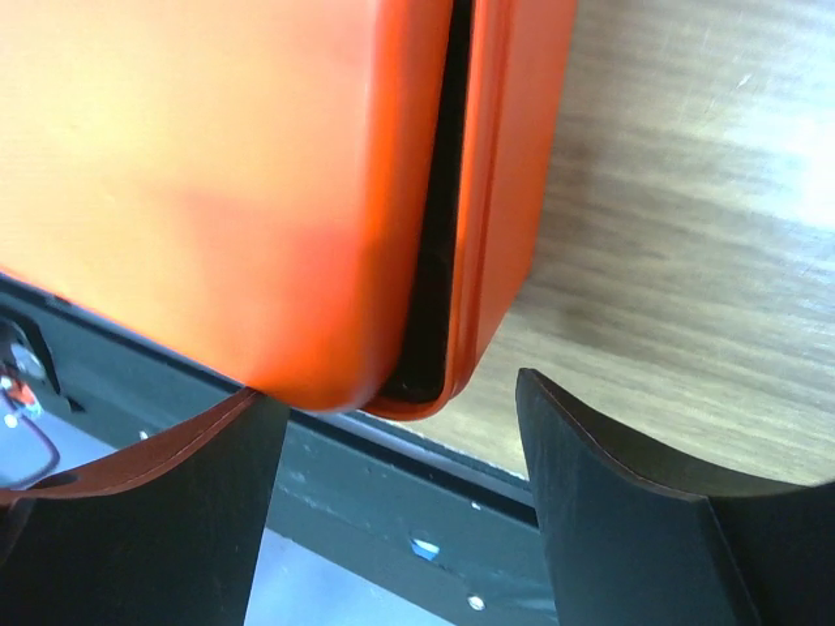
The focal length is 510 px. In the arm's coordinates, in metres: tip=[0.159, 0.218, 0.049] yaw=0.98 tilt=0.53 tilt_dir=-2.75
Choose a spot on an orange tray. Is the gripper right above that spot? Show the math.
Orange tray: pixel (215, 163)
Spot straight below the gripper: (453, 314)
Error right in the picture ≈ -0.017 m
Error up in the picture ≈ 0.072 m
Picture right, in the arm's axes = (cos(yaw), sin(yaw)) = (cos(0.98), sin(0.98)) = (0.557, 0.830)
Picture up, in the arm's axes = (-sin(yaw), cos(yaw)) = (-0.830, 0.557)
Move = error right × picture right + error up × picture up = -0.017 × (0.557, 0.830) + 0.072 × (-0.830, 0.557) = (-0.069, 0.026) m
Goal = tip + move = (0.159, 0.218) + (-0.069, 0.026) = (0.090, 0.244) m
Length of the move = √((-0.069)² + 0.026²) = 0.074 m
Lined up (within 0.02 m)? 0.074 ≥ 0.02, so no
